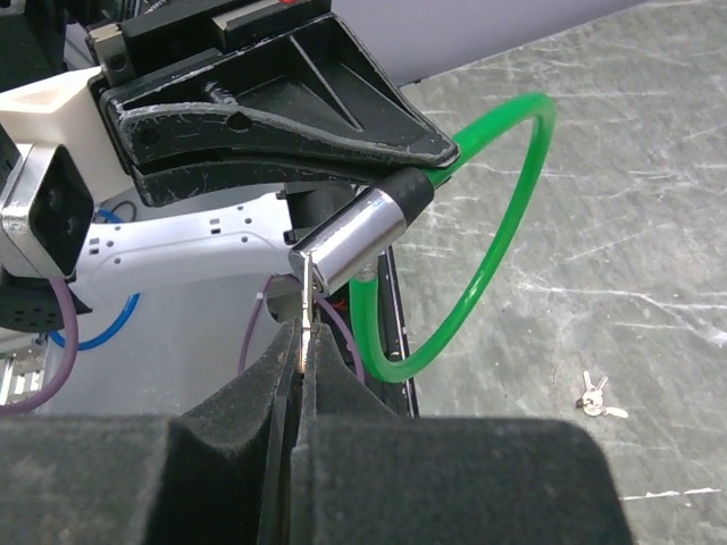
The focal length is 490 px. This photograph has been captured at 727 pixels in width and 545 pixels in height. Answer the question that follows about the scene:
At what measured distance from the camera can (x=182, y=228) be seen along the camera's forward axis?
420 millimetres

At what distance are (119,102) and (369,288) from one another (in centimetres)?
11.5

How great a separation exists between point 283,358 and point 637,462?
411 millimetres

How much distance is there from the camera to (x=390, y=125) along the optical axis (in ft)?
0.631

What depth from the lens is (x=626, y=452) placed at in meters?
0.419

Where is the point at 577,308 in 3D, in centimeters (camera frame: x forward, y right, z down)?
(47.7, 19.9, 3.3)

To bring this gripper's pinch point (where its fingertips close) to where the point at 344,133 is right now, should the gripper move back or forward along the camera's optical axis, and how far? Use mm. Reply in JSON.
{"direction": "forward", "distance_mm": 40}

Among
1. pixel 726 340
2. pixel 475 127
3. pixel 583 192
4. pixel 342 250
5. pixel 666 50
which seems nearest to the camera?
pixel 342 250

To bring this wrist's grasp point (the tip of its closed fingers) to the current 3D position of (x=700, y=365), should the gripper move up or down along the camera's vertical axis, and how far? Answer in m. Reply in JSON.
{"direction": "down", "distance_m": 0.059}

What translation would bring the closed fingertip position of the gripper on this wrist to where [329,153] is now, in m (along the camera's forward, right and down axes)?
(0.040, 0.004, -0.064)

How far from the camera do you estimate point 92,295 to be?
0.413 meters

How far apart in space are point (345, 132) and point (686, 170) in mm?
446

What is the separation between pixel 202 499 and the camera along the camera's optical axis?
0.135 feet

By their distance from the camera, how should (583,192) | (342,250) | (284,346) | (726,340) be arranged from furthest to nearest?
(583,192) → (726,340) → (342,250) → (284,346)

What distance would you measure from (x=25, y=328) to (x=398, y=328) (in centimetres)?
34.8

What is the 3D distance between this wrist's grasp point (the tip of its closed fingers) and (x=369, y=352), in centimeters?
9.1

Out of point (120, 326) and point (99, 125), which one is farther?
point (120, 326)

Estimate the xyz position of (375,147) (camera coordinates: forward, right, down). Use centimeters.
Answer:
(18.6, 0.4, -4.7)

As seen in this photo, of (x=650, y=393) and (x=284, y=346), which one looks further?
(x=650, y=393)

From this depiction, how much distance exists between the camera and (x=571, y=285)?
1.599 ft

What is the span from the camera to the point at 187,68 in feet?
0.580

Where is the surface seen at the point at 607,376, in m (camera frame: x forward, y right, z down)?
(0.447, 0.212, 0.091)

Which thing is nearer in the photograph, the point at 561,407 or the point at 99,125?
the point at 99,125

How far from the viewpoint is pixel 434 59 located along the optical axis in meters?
0.652

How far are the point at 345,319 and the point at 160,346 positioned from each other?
0.251 m

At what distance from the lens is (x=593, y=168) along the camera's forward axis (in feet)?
1.732

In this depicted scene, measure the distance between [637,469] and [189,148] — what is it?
421 mm
